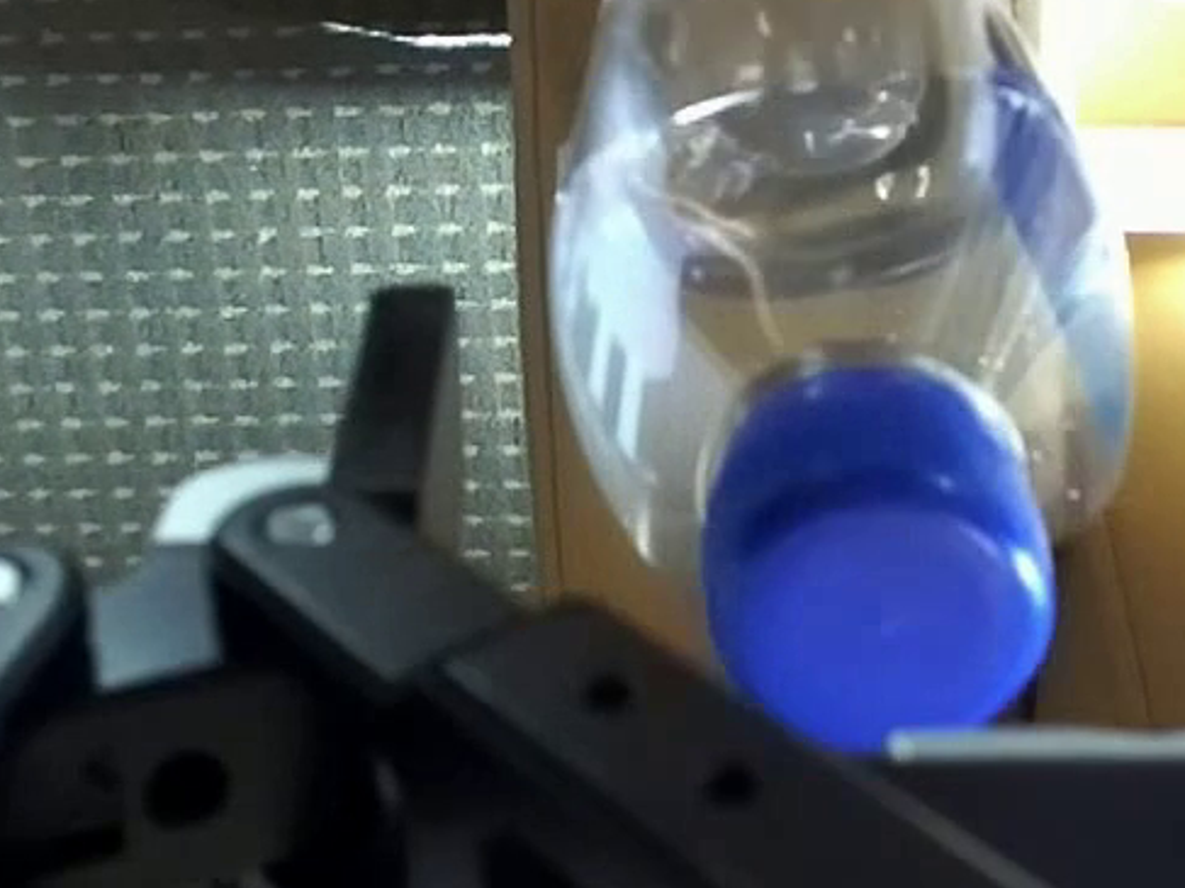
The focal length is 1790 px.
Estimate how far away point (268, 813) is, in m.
0.116
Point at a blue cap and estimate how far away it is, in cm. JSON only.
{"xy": [872, 521], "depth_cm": 15.2}
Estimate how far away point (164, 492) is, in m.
1.120
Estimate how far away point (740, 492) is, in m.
0.160
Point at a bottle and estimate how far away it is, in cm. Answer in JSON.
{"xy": [906, 424], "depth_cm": 15.7}
